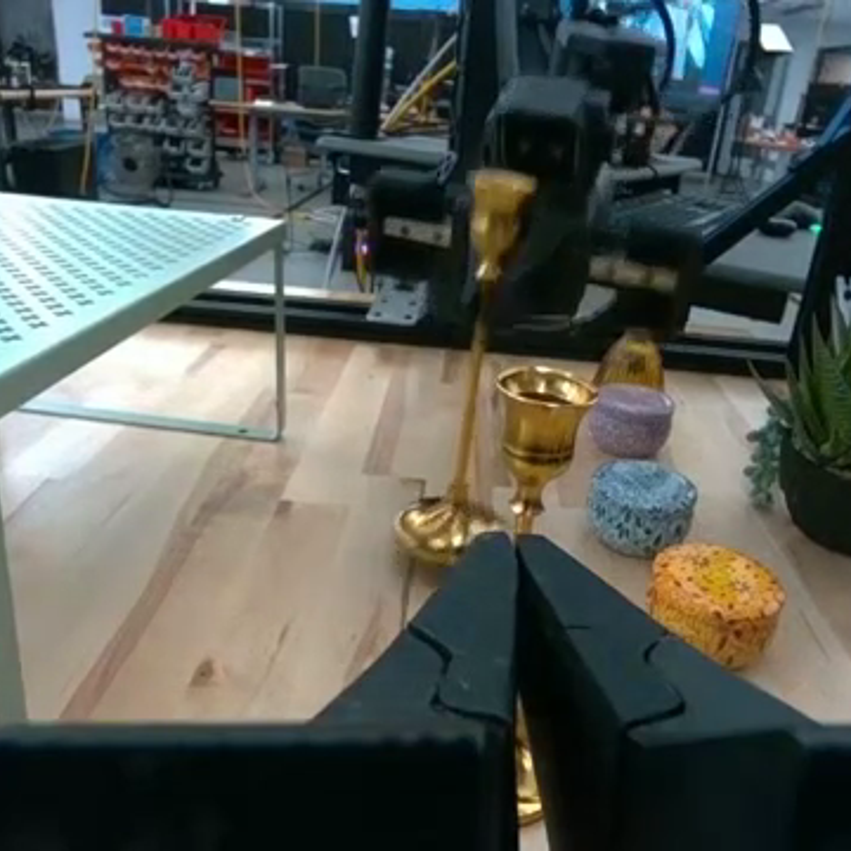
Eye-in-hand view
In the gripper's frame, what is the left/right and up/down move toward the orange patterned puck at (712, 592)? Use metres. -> 0.117 metres right, 0.140 metres down.
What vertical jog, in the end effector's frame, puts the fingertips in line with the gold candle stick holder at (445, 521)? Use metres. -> 0.142 metres down.
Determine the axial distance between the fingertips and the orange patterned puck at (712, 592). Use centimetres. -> 21.9 centimetres.
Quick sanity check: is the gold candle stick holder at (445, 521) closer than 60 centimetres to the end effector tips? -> Yes.
